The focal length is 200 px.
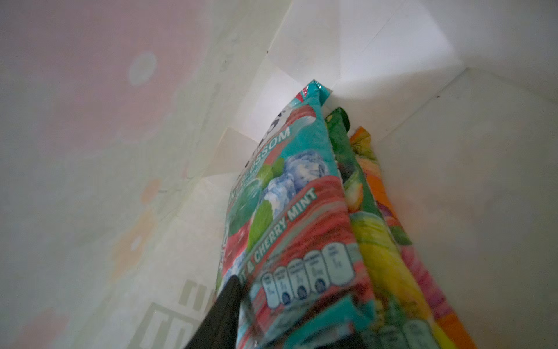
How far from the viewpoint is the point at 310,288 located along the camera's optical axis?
0.241 ft

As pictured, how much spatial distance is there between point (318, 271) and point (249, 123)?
5.08 inches

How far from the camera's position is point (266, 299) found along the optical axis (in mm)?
82

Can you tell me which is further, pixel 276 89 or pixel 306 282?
pixel 276 89

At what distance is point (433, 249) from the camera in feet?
0.397

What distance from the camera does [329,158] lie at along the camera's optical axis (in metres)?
0.103

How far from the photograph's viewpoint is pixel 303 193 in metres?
0.094

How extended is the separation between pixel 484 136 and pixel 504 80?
0.028 m

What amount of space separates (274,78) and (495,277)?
16.9 cm

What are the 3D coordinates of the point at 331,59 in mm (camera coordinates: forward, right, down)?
(131, 38, -71)

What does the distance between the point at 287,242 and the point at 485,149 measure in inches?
4.73

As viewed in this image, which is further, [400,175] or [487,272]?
[400,175]

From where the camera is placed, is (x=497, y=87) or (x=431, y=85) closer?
(x=497, y=87)

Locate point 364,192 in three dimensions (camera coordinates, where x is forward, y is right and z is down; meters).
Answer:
(0.103, 0.047, 0.010)

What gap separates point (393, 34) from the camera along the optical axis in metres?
0.116

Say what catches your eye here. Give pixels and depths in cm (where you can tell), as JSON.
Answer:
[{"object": "orange-pink packet", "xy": [360, 137], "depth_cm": 15.5}, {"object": "green-yellow packet", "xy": [371, 241]}, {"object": "teal-and-red packet", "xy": [287, 211], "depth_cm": 9.5}]

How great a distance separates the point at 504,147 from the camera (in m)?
0.103

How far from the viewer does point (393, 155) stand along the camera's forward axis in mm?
143
